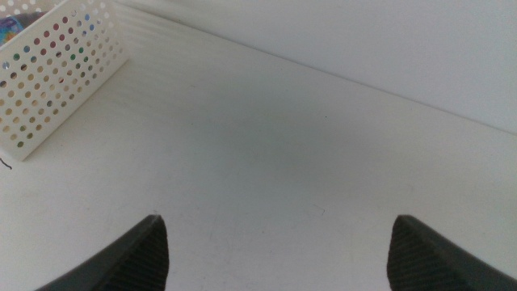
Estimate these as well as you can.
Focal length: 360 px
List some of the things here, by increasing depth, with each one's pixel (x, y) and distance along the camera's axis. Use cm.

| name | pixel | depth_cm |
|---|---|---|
| white perforated plastic basket | [50, 69] | 47.4 |
| colorful plastic package | [10, 26] | 52.1 |

